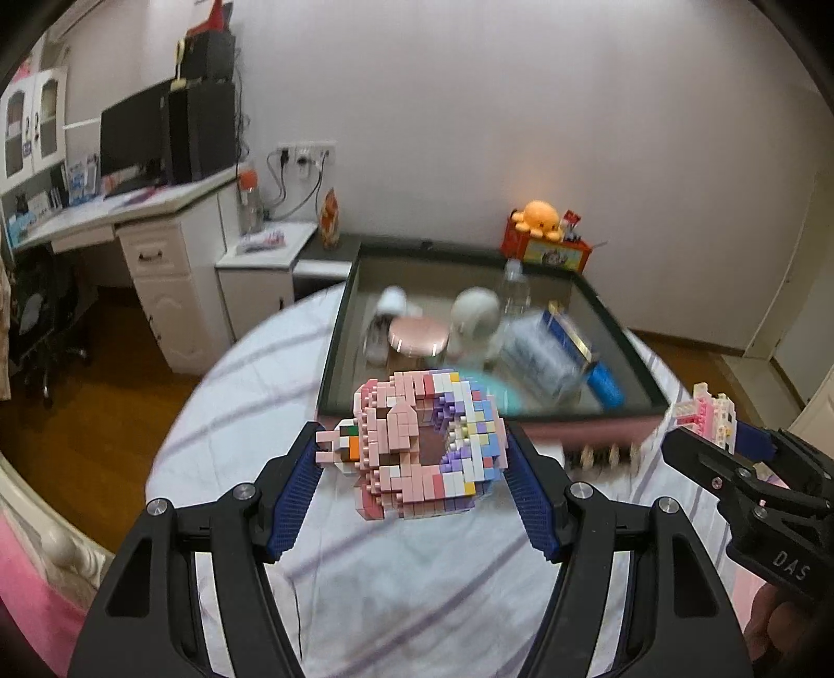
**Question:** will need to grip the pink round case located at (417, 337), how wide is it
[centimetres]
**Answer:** About 4.5 centimetres.

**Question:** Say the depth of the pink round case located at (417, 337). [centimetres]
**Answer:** About 23.8 centimetres.

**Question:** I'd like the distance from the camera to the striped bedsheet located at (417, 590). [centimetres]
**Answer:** About 14.8 centimetres.

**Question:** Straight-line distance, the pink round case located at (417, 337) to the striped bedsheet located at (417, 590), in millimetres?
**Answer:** About 174 millimetres.

